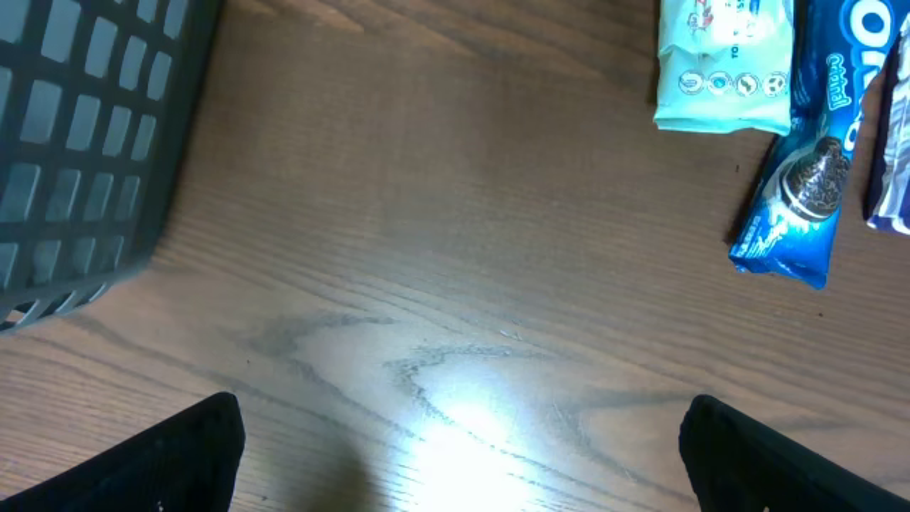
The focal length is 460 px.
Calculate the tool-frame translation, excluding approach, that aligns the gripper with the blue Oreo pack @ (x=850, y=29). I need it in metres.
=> Right: 0.210 metres, up: 0.074 metres
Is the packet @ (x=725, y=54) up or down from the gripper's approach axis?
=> Up
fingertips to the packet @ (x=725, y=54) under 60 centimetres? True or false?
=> True
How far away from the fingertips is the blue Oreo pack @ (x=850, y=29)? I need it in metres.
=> ~0.300 metres
